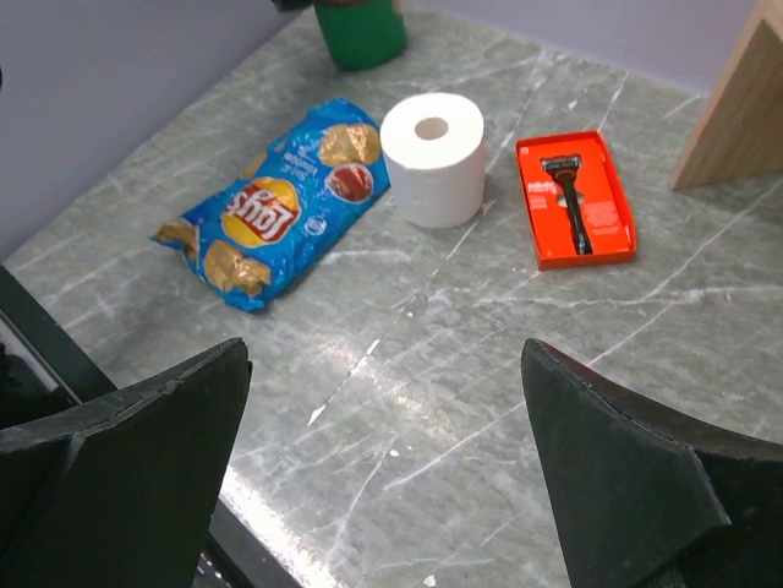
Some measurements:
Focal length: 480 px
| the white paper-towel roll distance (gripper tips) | 41 centimetres |
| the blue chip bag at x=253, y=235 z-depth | 56 centimetres |
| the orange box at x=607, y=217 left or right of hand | right |
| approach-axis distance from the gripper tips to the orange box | 31 centimetres |
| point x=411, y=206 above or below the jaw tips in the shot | above |
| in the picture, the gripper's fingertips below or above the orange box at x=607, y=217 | below |
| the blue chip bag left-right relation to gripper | left |
